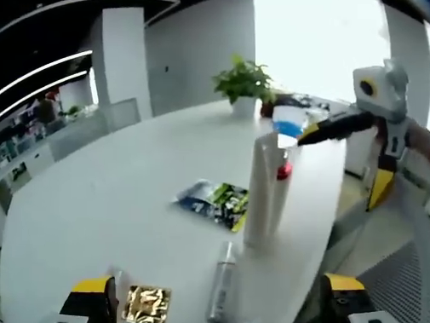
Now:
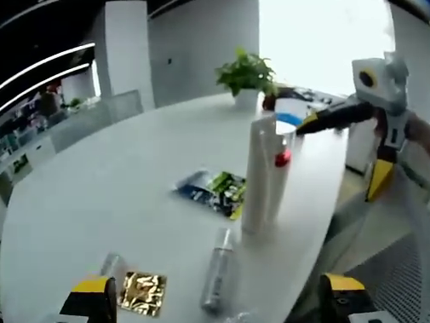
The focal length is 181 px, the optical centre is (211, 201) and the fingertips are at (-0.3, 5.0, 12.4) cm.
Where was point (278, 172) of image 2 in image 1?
[280, 185]
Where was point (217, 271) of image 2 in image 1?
[221, 284]
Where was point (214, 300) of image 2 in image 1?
[218, 313]
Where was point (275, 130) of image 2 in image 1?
[277, 144]
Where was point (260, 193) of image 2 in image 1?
[262, 207]
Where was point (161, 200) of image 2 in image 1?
[161, 213]
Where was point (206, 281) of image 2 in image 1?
[210, 295]
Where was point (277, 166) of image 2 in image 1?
[278, 179]
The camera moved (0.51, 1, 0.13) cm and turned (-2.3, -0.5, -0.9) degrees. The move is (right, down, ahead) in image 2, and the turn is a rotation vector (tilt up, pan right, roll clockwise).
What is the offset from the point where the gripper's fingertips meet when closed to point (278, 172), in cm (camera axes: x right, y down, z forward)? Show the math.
In image 1: (280, 185)
Lens distortion: small
Corrected for the turn = (280, 185) rotated by (2.3, 0.5, 0.9) degrees = (282, 179)
Shift in y = 179 - 172 = 7 px, too small to triangulate
Depth by eye ≈ 22.3 cm
Right of the camera ≈ 8.7 cm
Down from the camera ≈ -3.8 cm
From the fingertips = (right, down, depth) - fingertips = (8.7, -3.8, 22.3) - (-0.3, 5.0, 12.4) = (9.0, -8.8, 9.9) cm
Would the fingertips close on that exact spot? no
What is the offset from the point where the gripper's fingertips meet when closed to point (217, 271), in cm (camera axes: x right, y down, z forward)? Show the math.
In image 1: (221, 284)
Lens distortion: small
Corrected for the turn = (221, 284) rotated by (2.3, 0.5, 0.9) degrees = (221, 276)
Shift in y = 276 - 271 = 5 px, too small to triangulate
Depth by eye ≈ 21.1 cm
Right of the camera ≈ 0.7 cm
Down from the camera ≈ 8.5 cm
From the fingertips = (right, down, depth) - fingertips = (0.7, 8.5, 21.1) - (-0.3, 5.0, 12.4) = (1.0, 3.5, 8.7) cm
Would the fingertips close on that exact spot? no
